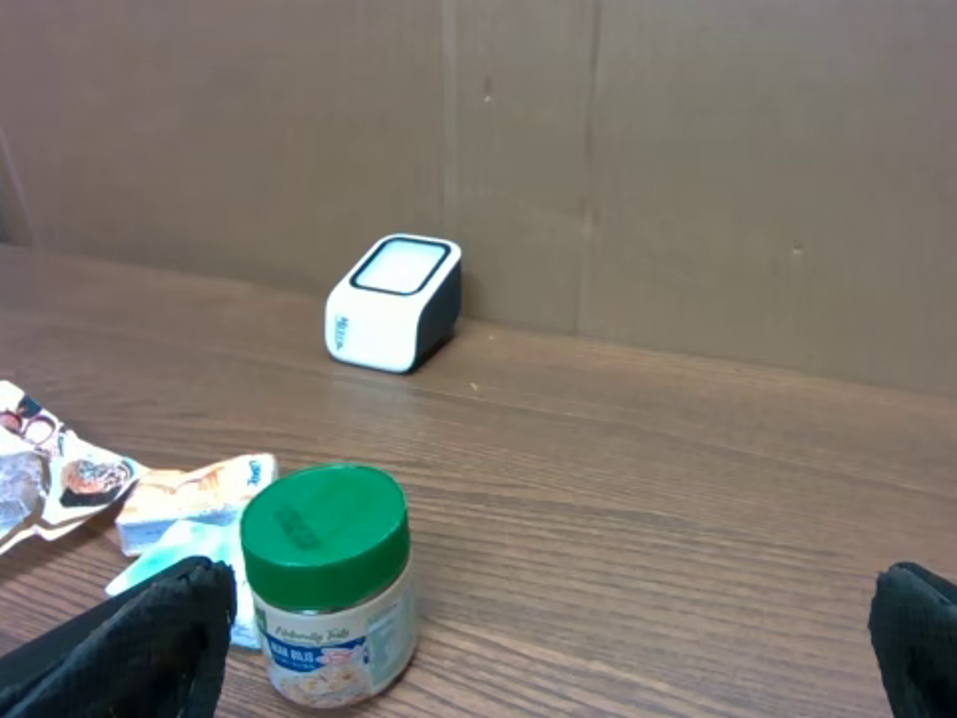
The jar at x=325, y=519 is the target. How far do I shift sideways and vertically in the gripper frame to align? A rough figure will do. 10 centimetres left; 10 centimetres down.
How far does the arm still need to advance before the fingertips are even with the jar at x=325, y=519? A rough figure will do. 14 centimetres.
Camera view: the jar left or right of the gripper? Left.
